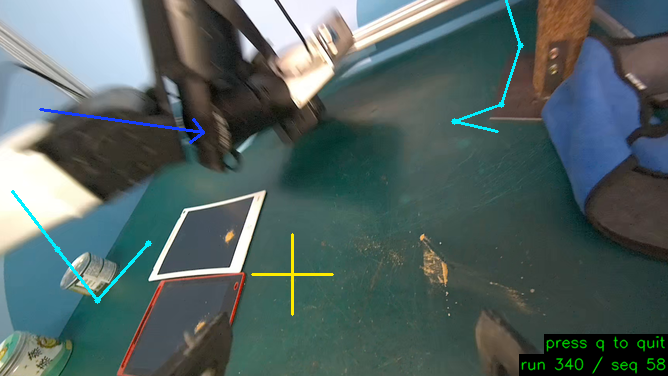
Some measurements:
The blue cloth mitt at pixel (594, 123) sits 30.6 cm from the gripper's fingertips.
